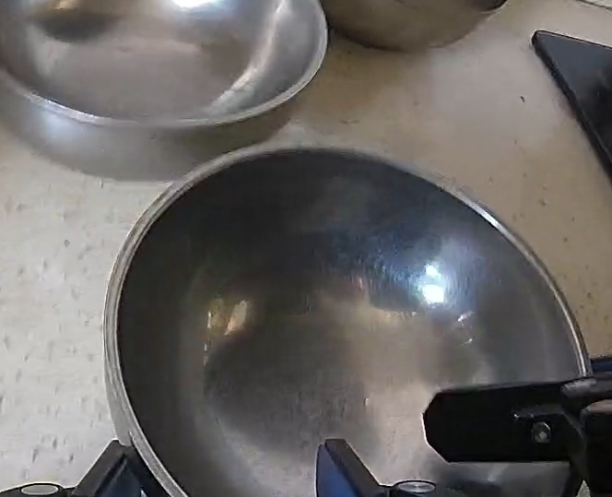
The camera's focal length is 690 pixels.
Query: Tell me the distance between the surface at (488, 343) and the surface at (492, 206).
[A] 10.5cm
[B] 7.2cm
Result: A
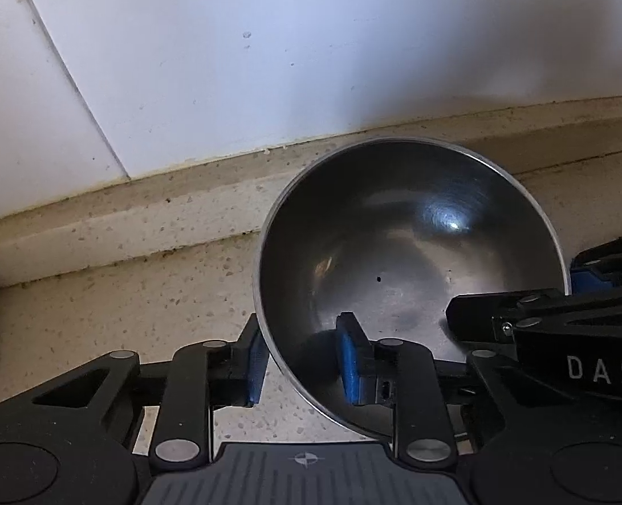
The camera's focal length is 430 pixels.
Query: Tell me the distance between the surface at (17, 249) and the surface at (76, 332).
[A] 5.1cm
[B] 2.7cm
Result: A
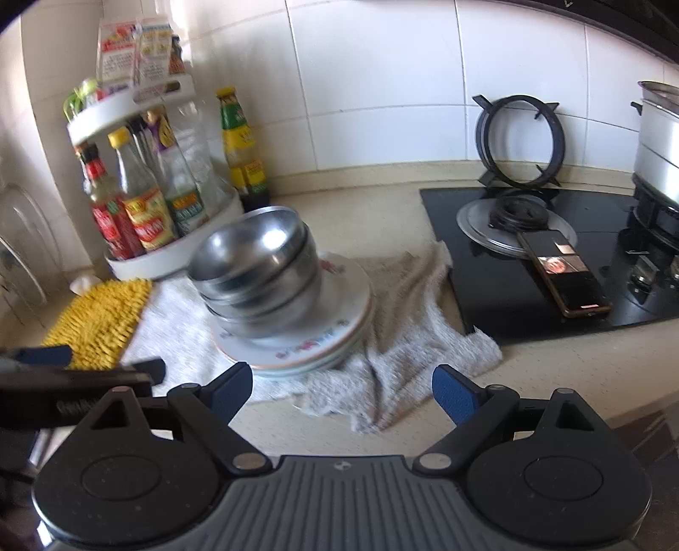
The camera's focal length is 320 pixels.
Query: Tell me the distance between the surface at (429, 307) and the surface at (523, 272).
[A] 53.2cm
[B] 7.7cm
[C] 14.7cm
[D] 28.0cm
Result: C
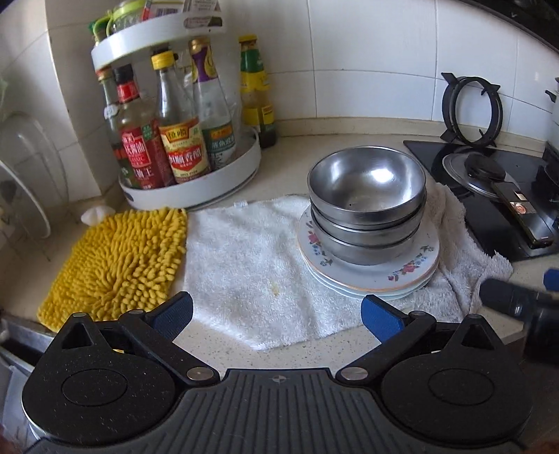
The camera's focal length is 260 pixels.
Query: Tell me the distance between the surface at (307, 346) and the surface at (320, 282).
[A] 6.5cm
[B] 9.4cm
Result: A
